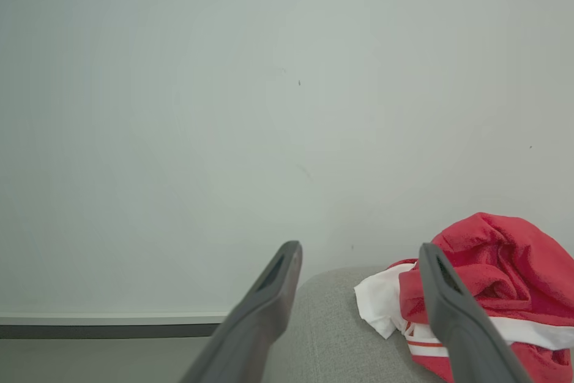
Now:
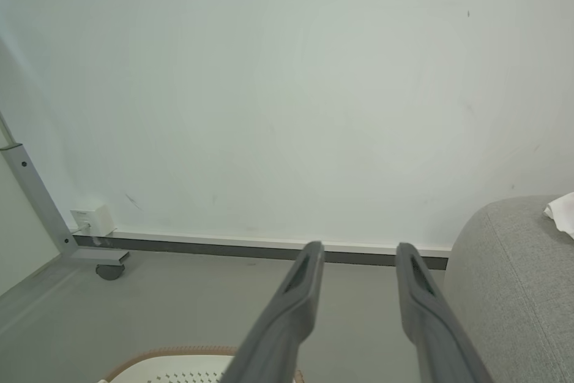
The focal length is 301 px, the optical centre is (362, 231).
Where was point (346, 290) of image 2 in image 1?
[167, 372]
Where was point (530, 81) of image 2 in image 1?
[358, 153]
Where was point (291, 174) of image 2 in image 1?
[91, 231]
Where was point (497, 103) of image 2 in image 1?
[330, 170]
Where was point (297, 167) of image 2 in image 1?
[99, 224]
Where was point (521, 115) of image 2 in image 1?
[353, 183]
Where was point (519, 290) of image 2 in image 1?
out of view
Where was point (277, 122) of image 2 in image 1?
[69, 169]
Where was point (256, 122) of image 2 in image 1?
[39, 167]
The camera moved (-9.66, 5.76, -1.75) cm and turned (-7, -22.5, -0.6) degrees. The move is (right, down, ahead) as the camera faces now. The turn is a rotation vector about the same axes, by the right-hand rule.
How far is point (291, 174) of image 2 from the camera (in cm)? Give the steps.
Match in image 1: (91, 231)
Lens distortion: too large to triangulate
Estimated depth ≈ 74.5 cm
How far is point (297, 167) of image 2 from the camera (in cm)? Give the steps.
Match in image 1: (99, 224)
Lens distortion: too large to triangulate
Estimated depth ≈ 73.2 cm
